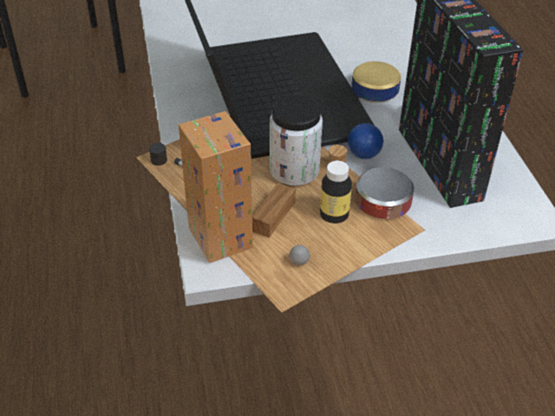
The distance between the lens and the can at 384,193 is 3.7 ft.
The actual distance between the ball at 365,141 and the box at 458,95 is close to 0.6 ft.
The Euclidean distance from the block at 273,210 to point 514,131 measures 6.2 ft.
